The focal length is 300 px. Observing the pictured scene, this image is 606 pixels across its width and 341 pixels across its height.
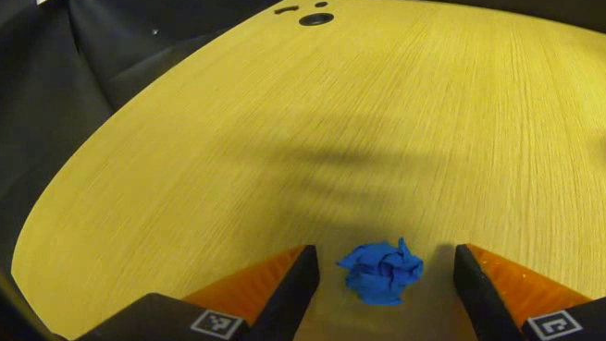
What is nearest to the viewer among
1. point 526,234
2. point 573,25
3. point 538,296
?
point 538,296

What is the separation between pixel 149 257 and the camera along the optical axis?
0.175m

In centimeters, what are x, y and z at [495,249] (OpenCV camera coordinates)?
(10.1, 5.4, 13.3)

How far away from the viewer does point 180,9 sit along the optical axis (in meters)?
0.482

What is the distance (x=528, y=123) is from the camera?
0.181 meters

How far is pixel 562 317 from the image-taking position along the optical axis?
0.186ft

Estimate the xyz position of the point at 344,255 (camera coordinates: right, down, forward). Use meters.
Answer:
(0.020, 0.053, 0.156)

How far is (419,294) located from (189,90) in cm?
30.4

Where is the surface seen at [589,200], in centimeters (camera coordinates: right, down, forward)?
(18.2, 3.4, 12.6)

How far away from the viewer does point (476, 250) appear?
12.4cm

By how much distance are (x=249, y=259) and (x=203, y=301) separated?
0.060 metres

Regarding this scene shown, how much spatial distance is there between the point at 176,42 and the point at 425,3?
50.1 cm

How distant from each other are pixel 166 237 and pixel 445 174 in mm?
191

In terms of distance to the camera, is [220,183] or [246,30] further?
[246,30]

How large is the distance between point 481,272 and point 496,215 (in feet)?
0.186

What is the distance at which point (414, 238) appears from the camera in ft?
0.497

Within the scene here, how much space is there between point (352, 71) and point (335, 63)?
27 mm

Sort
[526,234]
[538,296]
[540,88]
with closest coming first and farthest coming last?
[538,296] < [526,234] < [540,88]

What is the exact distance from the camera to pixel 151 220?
19.5 cm

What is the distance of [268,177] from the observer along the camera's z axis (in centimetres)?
20.1

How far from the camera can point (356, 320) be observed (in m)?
0.131

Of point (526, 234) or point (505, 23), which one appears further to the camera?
point (505, 23)

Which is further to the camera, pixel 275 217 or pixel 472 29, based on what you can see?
pixel 472 29
